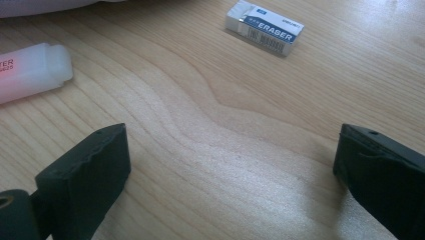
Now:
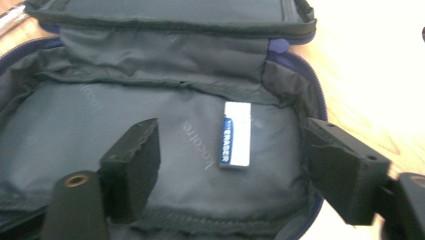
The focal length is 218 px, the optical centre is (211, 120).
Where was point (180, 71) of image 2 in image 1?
out of view
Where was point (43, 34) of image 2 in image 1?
out of view
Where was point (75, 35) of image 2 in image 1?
out of view
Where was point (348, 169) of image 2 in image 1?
on the gripper
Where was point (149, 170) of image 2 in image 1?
on the gripper
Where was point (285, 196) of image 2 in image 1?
out of view
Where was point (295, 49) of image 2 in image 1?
out of view
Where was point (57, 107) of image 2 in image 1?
out of view
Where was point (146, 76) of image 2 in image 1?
out of view
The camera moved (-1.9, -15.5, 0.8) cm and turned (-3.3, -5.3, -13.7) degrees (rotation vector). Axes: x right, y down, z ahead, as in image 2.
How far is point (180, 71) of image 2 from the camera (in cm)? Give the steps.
In image 1: out of view, so can't triangulate
Estimated depth: about 16.7 cm
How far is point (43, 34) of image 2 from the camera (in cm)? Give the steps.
In image 1: out of view, so can't triangulate
Estimated depth: about 19.9 cm
